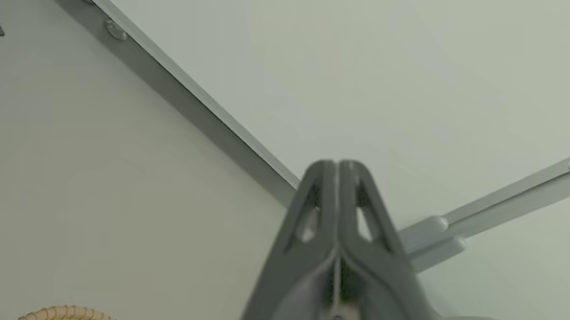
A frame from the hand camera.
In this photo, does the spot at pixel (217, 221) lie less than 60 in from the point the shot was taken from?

Yes.

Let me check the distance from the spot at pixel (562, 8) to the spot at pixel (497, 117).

Around 7.1 in.

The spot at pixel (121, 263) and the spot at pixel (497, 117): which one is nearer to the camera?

The spot at pixel (121, 263).

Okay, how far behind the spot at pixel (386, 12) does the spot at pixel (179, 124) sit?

Around 6.3 in.

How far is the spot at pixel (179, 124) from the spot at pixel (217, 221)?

Around 6.6 in.

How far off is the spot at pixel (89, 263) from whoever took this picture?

Around 24.0 in.

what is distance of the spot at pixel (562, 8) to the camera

Around 24.9 in.

